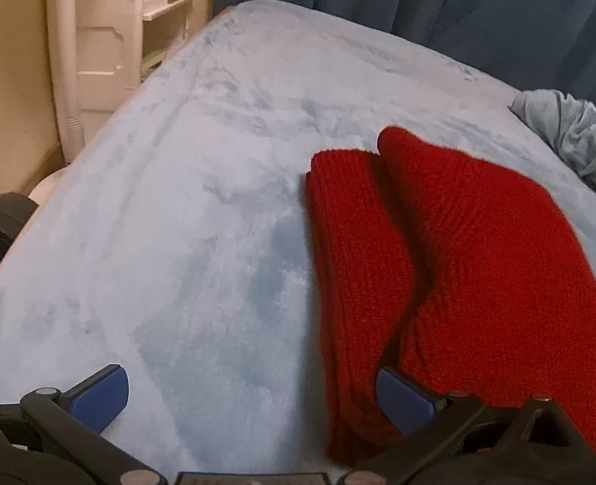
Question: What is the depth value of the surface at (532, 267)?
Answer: About 229 mm

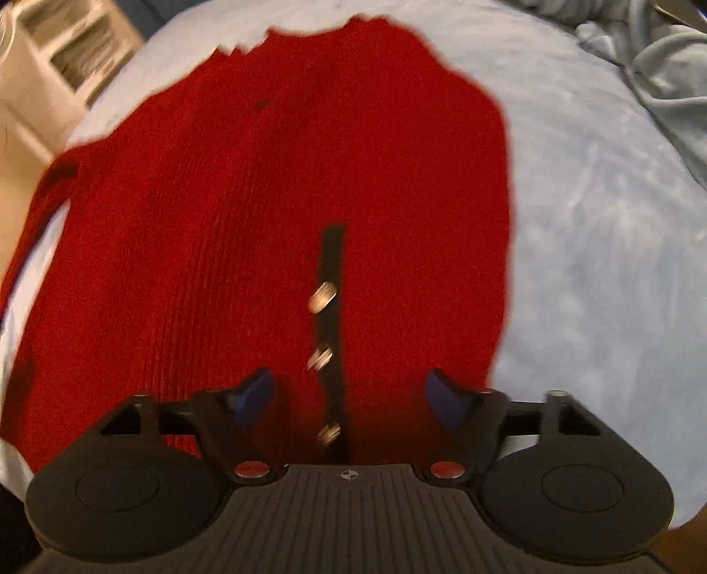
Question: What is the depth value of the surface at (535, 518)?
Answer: About 40 mm

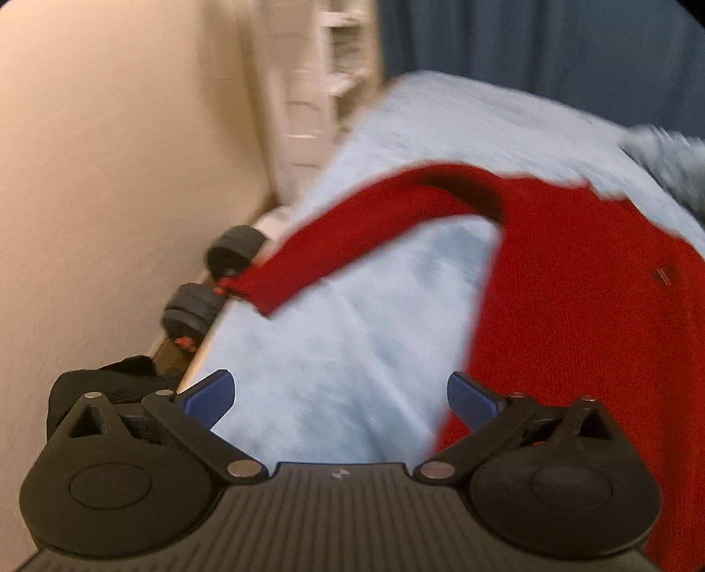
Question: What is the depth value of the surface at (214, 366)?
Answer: About 293 mm

